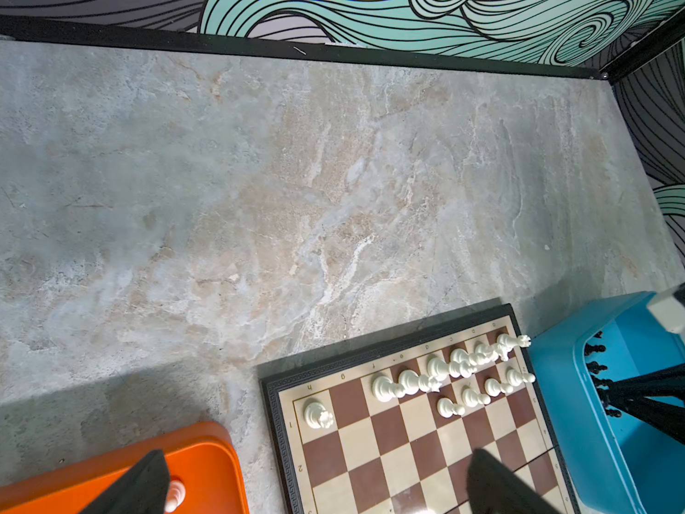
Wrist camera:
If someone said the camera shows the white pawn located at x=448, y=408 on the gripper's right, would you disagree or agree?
agree
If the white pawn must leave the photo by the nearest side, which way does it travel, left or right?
right
